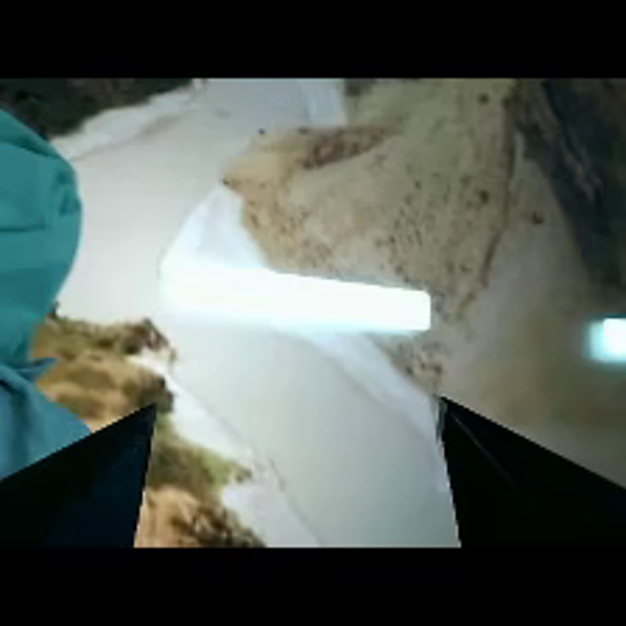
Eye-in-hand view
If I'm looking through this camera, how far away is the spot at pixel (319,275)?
489 mm
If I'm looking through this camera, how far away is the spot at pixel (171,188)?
453 mm
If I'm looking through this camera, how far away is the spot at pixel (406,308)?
513 mm
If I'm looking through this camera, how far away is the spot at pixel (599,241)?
590 mm
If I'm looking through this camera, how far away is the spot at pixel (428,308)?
521 mm
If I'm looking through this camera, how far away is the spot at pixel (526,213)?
566 mm
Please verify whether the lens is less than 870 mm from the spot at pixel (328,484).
Yes
